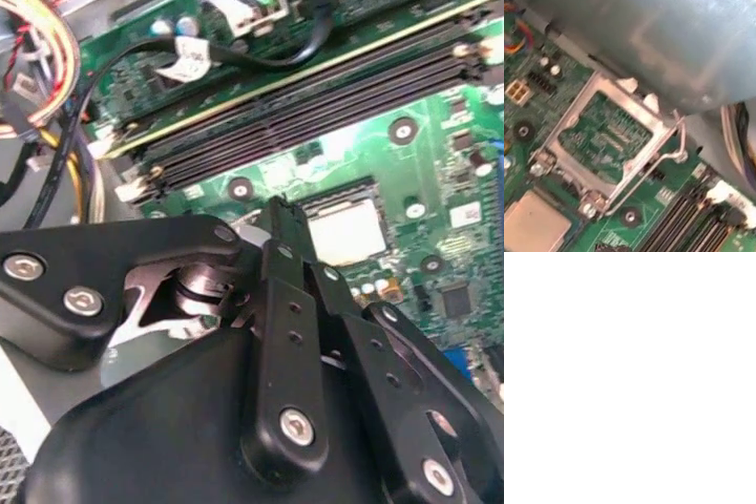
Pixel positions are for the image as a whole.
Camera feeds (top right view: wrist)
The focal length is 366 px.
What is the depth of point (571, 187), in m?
0.198
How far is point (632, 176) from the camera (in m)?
0.182
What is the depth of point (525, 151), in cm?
20.4
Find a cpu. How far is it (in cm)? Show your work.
Position in the image: (530, 229)
Endpoints: (508, 208), (558, 250)
Span in pixels = √((558 - 508)² + (250 - 208)²) = 65 px
Real span ≈ 3.5 cm
Distance from the camera = focal length × real span / span in pixels = 366 × 3.5 / 65 = 19.7 cm
